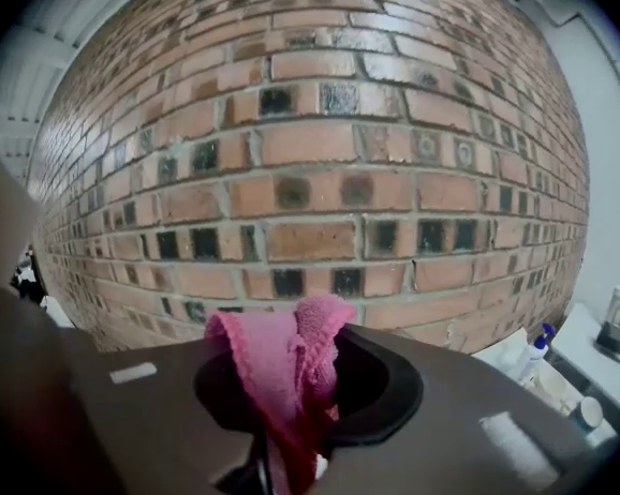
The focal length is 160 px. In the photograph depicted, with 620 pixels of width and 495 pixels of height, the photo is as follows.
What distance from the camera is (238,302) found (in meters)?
0.222

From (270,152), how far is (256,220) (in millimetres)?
82

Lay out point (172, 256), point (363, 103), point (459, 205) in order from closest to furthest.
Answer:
point (363, 103) < point (459, 205) < point (172, 256)

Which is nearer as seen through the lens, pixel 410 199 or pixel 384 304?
pixel 410 199

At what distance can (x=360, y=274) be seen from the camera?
20.3 cm

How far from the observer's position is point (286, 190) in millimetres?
181

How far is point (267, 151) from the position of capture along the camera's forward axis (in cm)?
17.1

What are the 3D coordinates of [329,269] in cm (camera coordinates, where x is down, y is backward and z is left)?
(2.8, -20.3, -2.5)

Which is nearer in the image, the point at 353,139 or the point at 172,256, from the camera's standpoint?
the point at 353,139

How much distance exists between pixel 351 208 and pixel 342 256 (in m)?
0.060

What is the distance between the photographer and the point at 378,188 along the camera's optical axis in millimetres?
176

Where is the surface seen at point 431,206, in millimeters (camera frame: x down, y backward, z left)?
(-53, -178, -158)

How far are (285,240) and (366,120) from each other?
0.176 meters

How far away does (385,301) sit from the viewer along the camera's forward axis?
0.696ft

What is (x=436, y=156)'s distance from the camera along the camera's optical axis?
161 mm

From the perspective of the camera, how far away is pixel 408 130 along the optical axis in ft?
0.512

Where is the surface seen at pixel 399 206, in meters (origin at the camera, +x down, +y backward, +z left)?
(-0.050, -0.180, -0.109)

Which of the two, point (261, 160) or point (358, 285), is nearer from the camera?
point (261, 160)

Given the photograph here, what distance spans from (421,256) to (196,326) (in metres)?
0.378

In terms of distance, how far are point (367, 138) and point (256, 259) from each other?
0.201 meters

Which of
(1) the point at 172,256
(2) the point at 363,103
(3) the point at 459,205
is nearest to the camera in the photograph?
(2) the point at 363,103

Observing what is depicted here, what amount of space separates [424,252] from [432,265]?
2.7 centimetres

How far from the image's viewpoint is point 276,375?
7.3 centimetres
